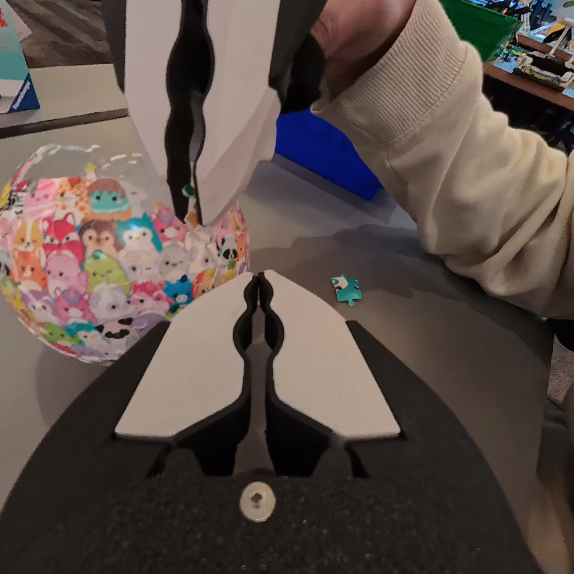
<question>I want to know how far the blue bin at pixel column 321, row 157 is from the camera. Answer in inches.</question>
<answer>16.3 inches</answer>
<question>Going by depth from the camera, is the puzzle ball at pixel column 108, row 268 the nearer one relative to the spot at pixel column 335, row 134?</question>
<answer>yep</answer>
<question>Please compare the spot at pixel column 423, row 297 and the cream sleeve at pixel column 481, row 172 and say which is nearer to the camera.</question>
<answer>the cream sleeve at pixel column 481, row 172</answer>
